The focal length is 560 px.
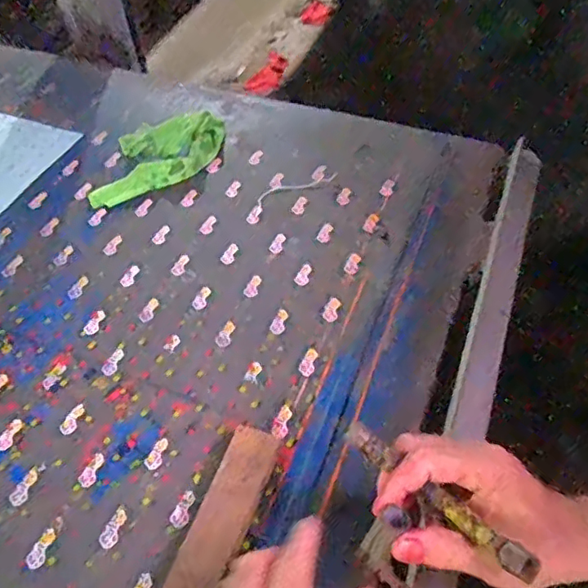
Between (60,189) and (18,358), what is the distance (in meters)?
0.287

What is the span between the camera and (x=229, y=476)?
0.512m

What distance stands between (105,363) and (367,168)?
0.448m

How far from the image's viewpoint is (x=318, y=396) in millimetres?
592

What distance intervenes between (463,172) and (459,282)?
0.178 meters

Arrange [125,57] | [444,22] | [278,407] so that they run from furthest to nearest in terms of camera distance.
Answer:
[444,22] > [125,57] > [278,407]

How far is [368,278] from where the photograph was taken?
0.689 metres

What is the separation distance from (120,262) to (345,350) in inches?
12.11

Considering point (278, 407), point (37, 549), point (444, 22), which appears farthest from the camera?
point (444, 22)

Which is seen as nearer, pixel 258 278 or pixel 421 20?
pixel 258 278

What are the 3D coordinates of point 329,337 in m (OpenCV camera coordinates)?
(0.040, 0.049, 0.637)

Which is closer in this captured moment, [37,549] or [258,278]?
[37,549]

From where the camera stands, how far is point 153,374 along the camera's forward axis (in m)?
0.609

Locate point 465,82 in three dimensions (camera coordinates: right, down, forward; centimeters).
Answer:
(52.5, -64.7, 172.0)

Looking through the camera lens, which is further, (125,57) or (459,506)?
(125,57)

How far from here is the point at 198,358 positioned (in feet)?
2.038

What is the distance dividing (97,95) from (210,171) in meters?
0.287

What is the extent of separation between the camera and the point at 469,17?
1.554m

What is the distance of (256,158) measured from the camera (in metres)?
0.834

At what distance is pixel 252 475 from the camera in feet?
1.701

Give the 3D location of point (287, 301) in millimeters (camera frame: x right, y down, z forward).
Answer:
(-7, 9, 668)

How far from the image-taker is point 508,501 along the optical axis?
1.166 feet

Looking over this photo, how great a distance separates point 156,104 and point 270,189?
290 millimetres
